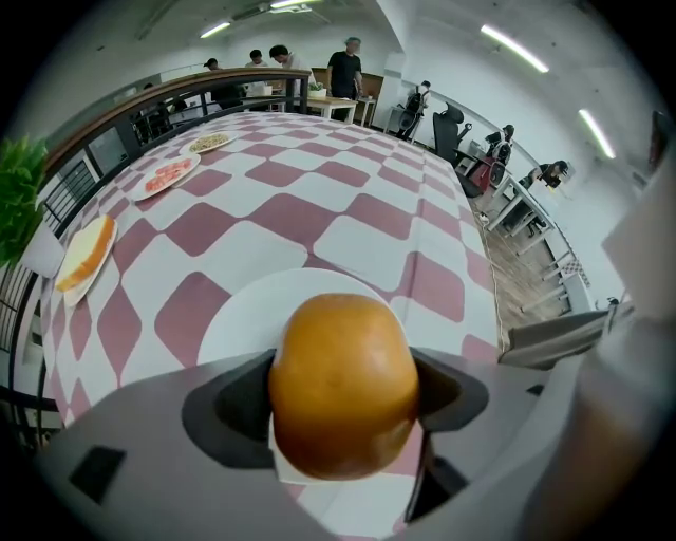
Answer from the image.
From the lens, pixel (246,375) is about 3.1in away.
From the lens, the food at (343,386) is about 2.8in away.
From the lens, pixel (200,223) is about 5.8in away.
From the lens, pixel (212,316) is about 4.2in away.
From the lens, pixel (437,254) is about 7.2in away.
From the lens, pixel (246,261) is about 5.4in away.
